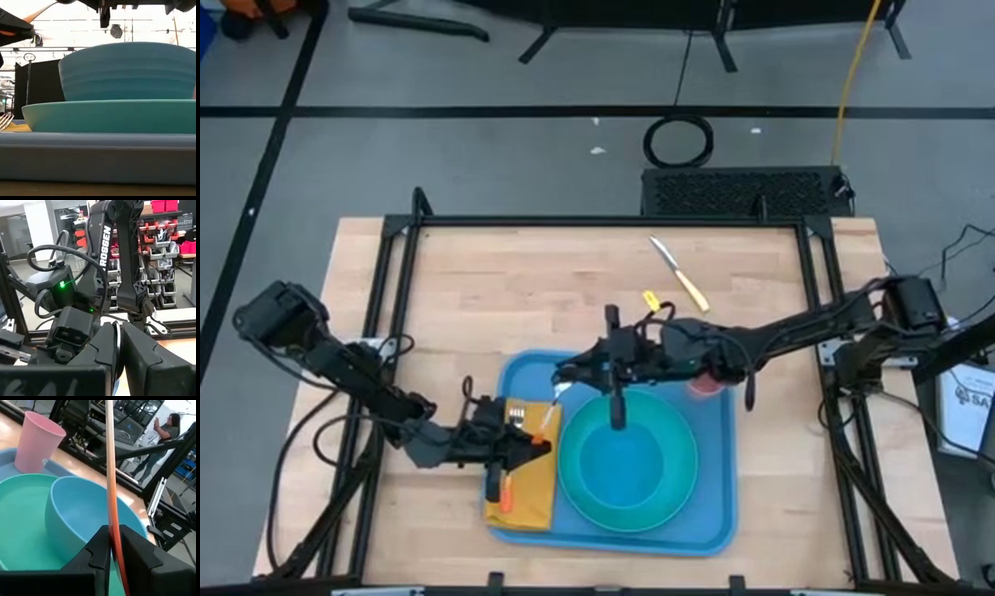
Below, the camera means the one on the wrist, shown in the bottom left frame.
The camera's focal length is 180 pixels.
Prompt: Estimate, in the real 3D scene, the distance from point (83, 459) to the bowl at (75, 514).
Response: 36.2 centimetres

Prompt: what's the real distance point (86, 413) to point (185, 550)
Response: 258.1 centimetres

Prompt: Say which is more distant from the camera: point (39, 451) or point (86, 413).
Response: point (86, 413)

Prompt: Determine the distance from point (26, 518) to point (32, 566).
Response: 7.9 centimetres

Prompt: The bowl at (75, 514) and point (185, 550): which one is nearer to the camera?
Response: the bowl at (75, 514)

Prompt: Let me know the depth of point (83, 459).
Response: 62.1 centimetres

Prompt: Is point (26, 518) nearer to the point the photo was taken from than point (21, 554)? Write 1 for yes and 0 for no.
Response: 0

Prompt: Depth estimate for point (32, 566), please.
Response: 21.1 centimetres

